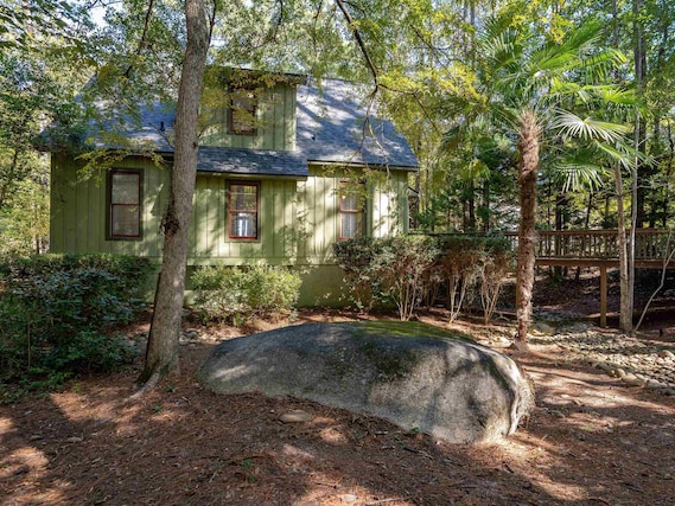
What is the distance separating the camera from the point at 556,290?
1678 cm

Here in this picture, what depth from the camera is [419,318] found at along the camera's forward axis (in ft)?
34.0

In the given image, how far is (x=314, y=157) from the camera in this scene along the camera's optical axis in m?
11.0

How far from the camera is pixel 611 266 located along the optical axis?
1111cm

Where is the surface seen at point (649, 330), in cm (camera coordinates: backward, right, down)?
(-1088, 837, 207)

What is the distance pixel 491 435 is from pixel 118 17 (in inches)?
368

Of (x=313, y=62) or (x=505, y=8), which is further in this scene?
(x=313, y=62)

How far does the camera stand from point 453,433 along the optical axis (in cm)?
346

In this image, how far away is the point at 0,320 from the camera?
4953 millimetres

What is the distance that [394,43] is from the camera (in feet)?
23.8

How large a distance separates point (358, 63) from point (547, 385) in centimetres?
654

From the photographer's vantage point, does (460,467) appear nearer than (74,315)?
Yes

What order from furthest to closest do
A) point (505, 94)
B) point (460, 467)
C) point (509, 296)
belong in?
point (509, 296) > point (505, 94) > point (460, 467)

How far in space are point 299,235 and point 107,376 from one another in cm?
641

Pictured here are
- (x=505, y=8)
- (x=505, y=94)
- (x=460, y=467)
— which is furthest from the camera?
(x=505, y=94)

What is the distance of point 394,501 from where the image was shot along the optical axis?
8.15 ft

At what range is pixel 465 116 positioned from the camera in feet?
24.8

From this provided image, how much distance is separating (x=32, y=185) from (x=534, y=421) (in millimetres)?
15746

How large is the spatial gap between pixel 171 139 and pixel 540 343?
9310mm

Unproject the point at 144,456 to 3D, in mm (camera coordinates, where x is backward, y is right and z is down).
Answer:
(-3107, -1407, 1489)

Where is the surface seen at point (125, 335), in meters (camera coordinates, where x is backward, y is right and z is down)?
(-7.15, -3.55, 1.39)

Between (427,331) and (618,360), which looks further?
(618,360)

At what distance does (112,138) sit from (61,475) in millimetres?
4956
